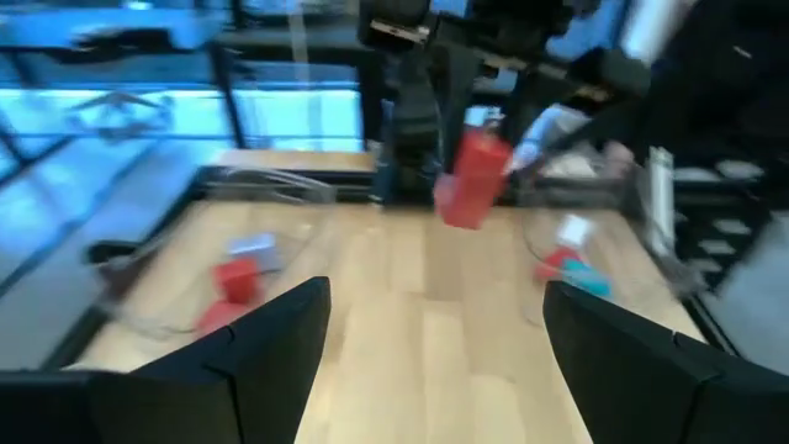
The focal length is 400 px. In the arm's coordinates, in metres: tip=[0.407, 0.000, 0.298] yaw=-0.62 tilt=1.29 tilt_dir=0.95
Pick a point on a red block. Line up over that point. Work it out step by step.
Red block: at (472, 181)
Spot straight below the gripper: below the image
Gap right in the image ≈ 0.037 m
Gap up in the image ≈ 0.147 m
Image right, in the arm's axes = (cos(yaw), sin(yaw)) = (cos(-0.62), sin(-0.62)) = (0.814, -0.581)
Image up, in the arm's axes = (-sin(yaw), cos(yaw)) = (0.581, 0.814)
Move = gap right × image right + gap up × image up = 0.037 × (0.814, -0.581) + 0.147 × (0.581, 0.814) = (0.116, 0.098) m
New position = tip + move = (0.407, 0.000) + (0.116, 0.098) = (0.523, 0.098) m
Distance to move = √(0.116² + 0.098²) = 0.152 m
Already lined up (within 0.02 m)? 0.152 ≥ 0.02, so no
